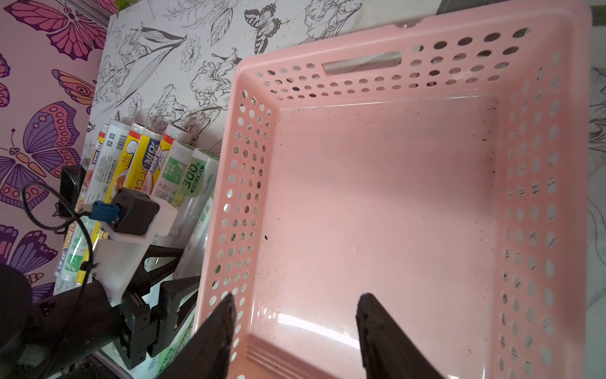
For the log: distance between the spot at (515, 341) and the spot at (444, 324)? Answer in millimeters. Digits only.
49
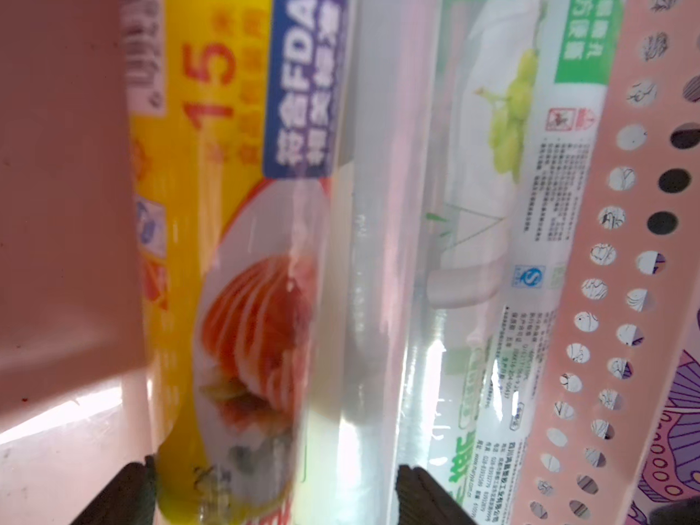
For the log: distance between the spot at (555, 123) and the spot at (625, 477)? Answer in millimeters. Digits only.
144
